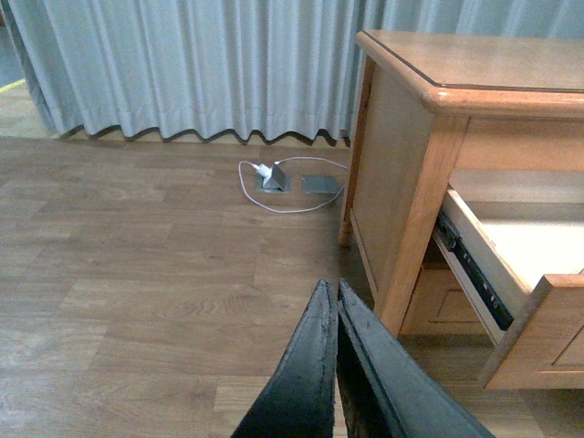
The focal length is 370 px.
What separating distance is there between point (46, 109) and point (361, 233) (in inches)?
52.51

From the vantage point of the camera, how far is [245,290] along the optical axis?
33.17 inches

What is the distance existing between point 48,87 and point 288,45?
2.894ft

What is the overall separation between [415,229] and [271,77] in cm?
104.3

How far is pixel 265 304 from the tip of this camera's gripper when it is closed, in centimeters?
73.0

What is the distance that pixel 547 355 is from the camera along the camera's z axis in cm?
32.2

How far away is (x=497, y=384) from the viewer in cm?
35.1

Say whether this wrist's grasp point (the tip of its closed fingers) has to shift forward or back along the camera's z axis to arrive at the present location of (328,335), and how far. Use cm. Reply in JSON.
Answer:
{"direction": "back", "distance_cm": 2.5}

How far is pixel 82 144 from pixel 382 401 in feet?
5.413

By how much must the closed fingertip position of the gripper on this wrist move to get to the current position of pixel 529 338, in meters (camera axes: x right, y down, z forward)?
(0.193, 0.076, 0.204)

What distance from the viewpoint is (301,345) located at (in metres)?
0.074

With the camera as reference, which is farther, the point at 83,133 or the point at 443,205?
the point at 83,133

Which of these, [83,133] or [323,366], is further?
[83,133]

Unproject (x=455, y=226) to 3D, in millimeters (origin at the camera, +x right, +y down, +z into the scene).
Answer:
(195, 3, 431)

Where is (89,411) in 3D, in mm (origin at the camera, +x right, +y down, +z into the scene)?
(-333, 310, 596)

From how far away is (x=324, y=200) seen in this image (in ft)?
3.879

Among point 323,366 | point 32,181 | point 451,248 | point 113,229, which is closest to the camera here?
point 323,366

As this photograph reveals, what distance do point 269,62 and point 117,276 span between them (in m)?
0.891

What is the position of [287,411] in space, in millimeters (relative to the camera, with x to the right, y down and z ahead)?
(-1, 31, 60)

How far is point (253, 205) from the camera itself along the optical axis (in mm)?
1133

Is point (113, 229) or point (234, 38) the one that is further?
point (234, 38)

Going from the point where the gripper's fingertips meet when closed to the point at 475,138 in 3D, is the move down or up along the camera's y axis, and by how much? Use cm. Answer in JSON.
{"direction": "up", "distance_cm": 11.5}

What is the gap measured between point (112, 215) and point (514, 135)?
3.318ft

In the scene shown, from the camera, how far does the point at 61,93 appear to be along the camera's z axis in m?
1.362

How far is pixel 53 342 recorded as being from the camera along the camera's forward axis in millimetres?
705

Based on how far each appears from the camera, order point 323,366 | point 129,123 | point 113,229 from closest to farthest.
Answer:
1. point 323,366
2. point 113,229
3. point 129,123

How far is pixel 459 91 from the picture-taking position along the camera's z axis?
0.358 meters
